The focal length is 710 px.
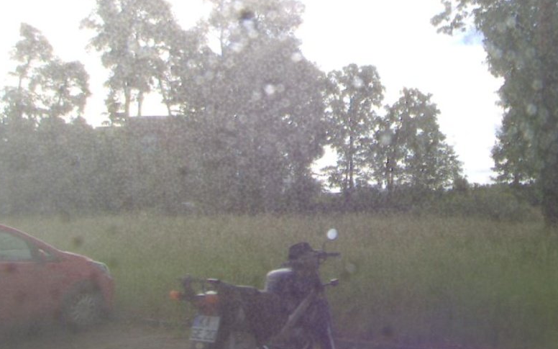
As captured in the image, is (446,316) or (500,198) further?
(500,198)

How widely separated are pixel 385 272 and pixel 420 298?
2.09 ft

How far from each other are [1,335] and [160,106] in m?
63.4

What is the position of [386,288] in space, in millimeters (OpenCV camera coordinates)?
(1261, 1279, 8166)

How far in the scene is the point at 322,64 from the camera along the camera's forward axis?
5512 centimetres

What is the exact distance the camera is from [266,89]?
193ft

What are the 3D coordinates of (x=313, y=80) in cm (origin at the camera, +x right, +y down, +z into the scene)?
(279, -693, 5490)

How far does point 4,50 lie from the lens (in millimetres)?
78483

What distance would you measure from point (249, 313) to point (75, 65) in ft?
260

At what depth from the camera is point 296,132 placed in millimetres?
56930

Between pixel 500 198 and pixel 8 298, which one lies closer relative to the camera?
pixel 8 298

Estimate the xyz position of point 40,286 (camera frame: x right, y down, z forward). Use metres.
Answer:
(-2.82, 1.28, 8.57)

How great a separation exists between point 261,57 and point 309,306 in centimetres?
5092

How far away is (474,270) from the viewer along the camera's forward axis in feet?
25.8

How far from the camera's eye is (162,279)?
1016 centimetres

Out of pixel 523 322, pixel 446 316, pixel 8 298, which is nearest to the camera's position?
pixel 523 322

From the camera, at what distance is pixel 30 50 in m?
81.7

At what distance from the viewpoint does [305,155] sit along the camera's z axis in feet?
183

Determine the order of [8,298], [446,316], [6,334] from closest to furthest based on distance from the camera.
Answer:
[446,316]
[8,298]
[6,334]

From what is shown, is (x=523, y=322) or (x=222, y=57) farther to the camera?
(x=222, y=57)

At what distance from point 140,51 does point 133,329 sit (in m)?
44.7

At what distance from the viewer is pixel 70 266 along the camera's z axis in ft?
29.6

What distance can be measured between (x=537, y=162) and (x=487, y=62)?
215 inches
